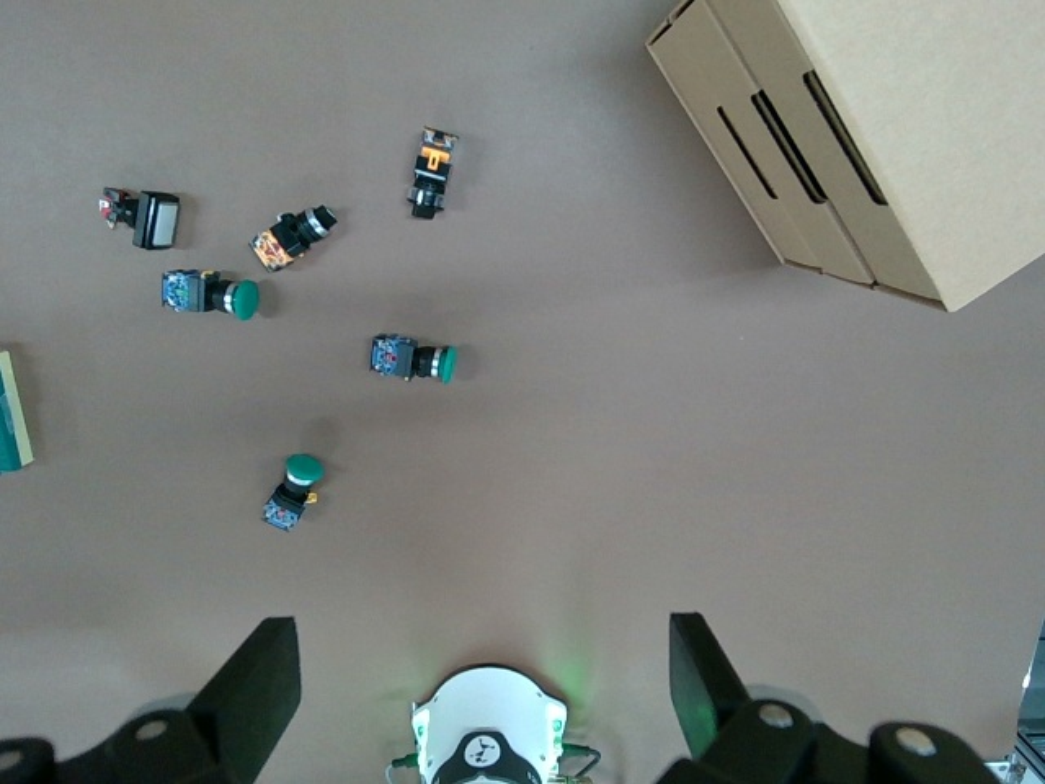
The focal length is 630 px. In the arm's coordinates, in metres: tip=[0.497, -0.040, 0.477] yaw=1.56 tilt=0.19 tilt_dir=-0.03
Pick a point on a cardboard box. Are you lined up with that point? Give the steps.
Cardboard box: pixel (872, 126)
Spot straight below the gripper: (511, 308)
Gap right in the image ~ 0.203 m
Gap up in the image ~ 0.140 m
Image right, in the arm's axes = (cos(yaw), sin(yaw)) = (cos(1.56), sin(1.56)) = (0.011, 1.000)
Image up, in the arm's axes = (-sin(yaw), cos(yaw)) = (-1.000, 0.011)
Move = gap right * image right + gap up * image up = 0.203 * (0.011, 1.000) + 0.140 * (-1.000, 0.011) = (-0.138, 0.205) m
Target = tip + move = (0.497, -0.040) + (-0.138, 0.205) = (0.359, 0.165) m
Length of the move = sqrt((-0.138)**2 + 0.205**2) = 0.247 m
Lined up (within 0.02 m)? 0.247 >= 0.02, so no
